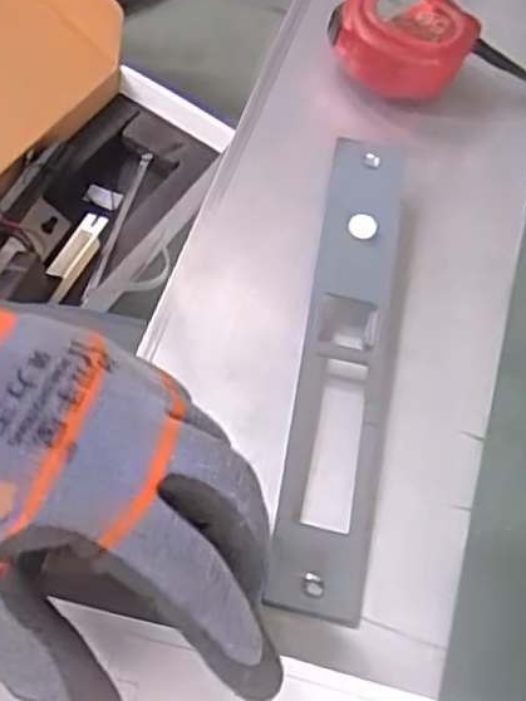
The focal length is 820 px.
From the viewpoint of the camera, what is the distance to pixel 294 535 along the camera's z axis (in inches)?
12.63

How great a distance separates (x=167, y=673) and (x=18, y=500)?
0.323 ft

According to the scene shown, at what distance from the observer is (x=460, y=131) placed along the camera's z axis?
442mm

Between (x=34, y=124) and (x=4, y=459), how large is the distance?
960 mm

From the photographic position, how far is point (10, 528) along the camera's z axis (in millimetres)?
224

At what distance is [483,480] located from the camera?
95.7 cm

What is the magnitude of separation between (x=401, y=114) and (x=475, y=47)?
0.186 feet

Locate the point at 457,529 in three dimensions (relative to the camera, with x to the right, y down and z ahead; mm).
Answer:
(76, 71, 342)

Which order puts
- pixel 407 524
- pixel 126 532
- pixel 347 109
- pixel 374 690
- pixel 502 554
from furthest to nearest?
pixel 502 554
pixel 347 109
pixel 407 524
pixel 374 690
pixel 126 532

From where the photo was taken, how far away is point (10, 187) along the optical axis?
98.2 cm

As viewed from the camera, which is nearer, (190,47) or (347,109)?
(347,109)

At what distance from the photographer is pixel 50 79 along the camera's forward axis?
3.554 ft

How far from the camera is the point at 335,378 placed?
1.177 feet

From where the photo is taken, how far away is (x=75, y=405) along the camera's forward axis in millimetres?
232

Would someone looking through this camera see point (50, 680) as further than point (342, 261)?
No

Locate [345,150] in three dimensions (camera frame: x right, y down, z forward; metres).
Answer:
(0.038, -0.096, 0.398)

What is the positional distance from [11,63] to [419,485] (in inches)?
37.44

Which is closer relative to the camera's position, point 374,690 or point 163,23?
point 374,690

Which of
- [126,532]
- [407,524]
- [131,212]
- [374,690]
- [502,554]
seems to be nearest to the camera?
[126,532]

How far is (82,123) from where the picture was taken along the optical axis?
1084 mm

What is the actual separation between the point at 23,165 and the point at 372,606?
2.760 feet

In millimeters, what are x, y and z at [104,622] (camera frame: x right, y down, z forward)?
(-56, 95, 287)

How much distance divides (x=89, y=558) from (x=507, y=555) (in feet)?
2.605
